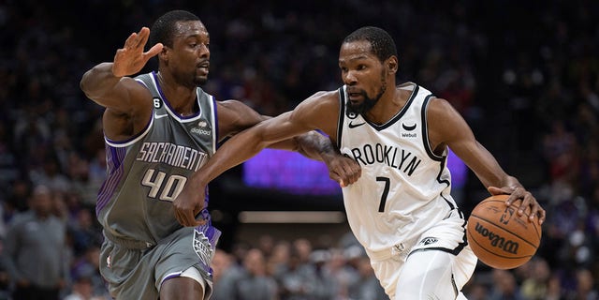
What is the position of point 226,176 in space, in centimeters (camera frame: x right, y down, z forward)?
(-136, 50, 3241)

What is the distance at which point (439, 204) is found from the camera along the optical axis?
10.6 m

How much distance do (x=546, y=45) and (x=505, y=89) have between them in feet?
9.58

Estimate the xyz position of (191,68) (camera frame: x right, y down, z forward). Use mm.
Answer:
(-653, -489, 10539)

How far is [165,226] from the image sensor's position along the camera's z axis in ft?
34.6

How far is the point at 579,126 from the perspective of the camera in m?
31.8

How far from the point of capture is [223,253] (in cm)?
2503

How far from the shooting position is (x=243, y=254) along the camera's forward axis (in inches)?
1107

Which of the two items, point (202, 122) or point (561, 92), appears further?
point (561, 92)

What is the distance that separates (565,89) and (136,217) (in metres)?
26.0

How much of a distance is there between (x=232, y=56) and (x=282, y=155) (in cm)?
448

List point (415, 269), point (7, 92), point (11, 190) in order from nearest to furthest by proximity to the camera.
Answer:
point (415, 269) < point (11, 190) < point (7, 92)

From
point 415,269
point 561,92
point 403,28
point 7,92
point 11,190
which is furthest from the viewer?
point 403,28

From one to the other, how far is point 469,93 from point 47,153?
12242 millimetres

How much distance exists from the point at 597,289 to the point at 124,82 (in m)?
15.4

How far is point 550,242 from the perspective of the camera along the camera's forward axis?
91.6ft

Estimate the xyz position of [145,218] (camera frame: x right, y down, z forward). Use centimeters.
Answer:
(-92, 41, 1044)

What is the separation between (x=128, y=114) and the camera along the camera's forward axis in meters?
10.2

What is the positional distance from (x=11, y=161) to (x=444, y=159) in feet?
55.6

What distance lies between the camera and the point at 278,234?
125 ft

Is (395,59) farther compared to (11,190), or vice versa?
(11,190)

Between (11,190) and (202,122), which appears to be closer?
(202,122)

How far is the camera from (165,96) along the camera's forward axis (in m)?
10.6
